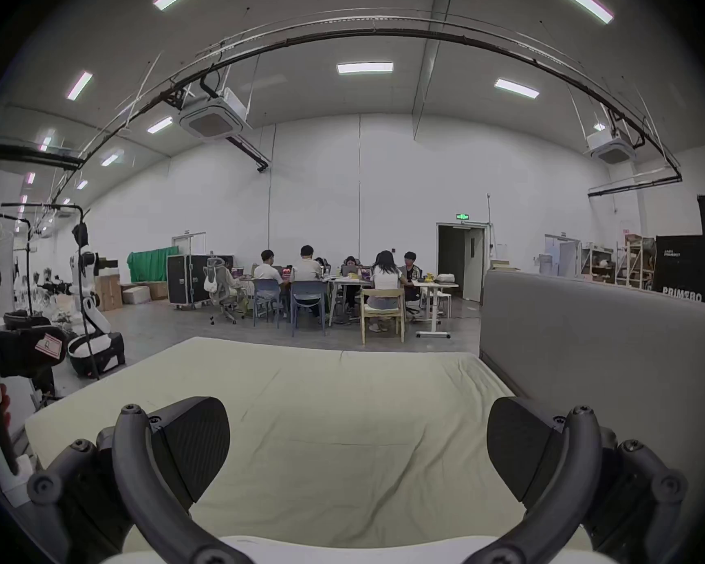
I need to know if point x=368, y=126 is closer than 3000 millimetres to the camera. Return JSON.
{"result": false}

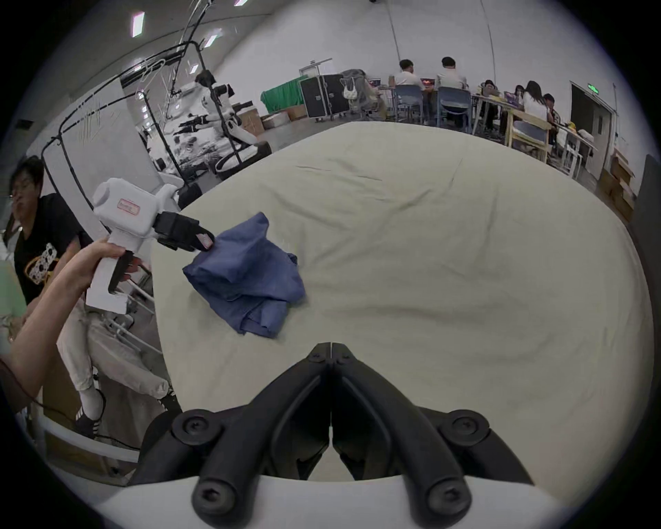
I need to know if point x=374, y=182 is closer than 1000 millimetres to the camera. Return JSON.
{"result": true}

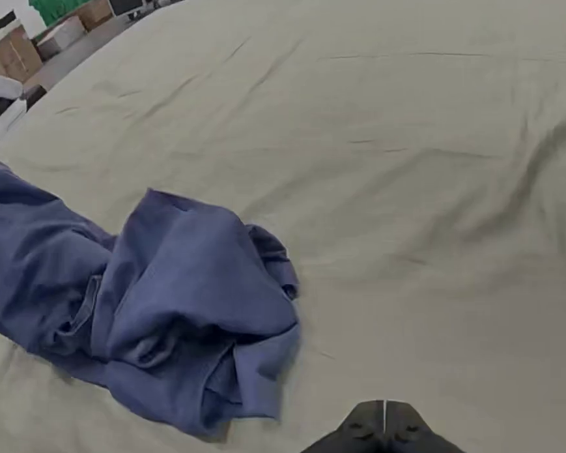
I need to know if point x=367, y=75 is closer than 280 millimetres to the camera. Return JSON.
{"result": false}

